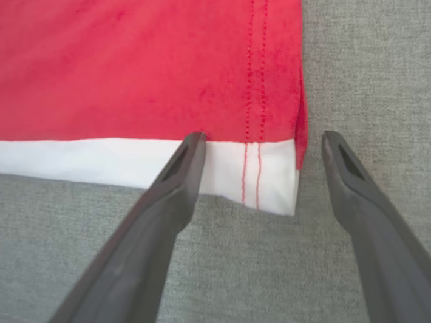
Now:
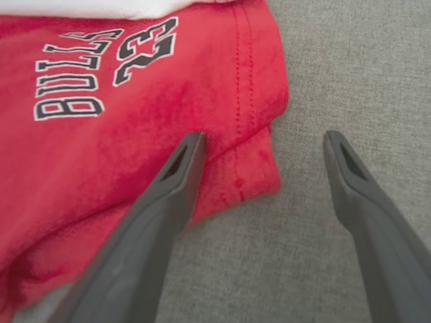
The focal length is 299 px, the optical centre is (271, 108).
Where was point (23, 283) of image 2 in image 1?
out of view
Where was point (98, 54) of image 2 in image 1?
out of view
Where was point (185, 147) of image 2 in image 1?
on the gripper
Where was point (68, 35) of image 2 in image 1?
out of view
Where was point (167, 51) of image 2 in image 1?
out of view
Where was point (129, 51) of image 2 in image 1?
out of view
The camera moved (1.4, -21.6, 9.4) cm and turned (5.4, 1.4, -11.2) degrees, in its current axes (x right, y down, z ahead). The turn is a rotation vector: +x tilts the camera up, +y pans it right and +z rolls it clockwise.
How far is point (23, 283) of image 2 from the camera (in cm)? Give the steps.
Same point in image 1: out of view, so can't triangulate
Estimated depth ≈ 9.5 cm
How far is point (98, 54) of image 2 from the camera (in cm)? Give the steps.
Same point in image 1: out of view, so can't triangulate
Estimated depth ≈ 13.4 cm
